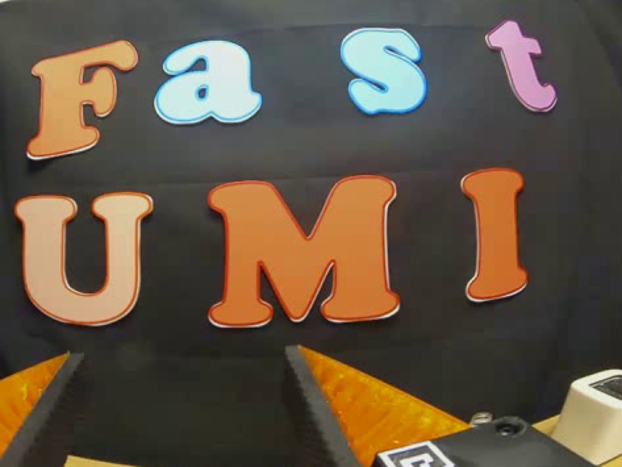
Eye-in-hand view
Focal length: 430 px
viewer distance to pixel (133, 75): 0.79 m
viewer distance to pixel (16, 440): 0.08 m
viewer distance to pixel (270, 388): 0.73 m
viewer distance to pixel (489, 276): 0.76 m
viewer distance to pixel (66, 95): 0.76 m
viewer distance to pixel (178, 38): 0.83 m
